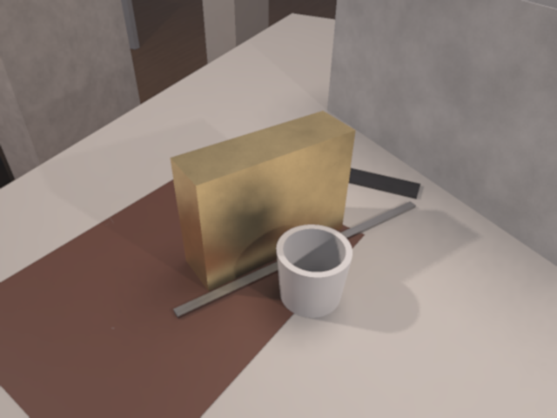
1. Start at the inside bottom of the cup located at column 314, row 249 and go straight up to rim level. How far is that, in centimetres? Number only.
4.3
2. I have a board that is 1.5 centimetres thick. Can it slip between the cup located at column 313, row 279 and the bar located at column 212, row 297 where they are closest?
No.
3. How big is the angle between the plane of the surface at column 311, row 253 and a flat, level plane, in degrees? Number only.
85
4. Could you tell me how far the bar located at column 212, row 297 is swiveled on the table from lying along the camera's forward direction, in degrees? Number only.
56
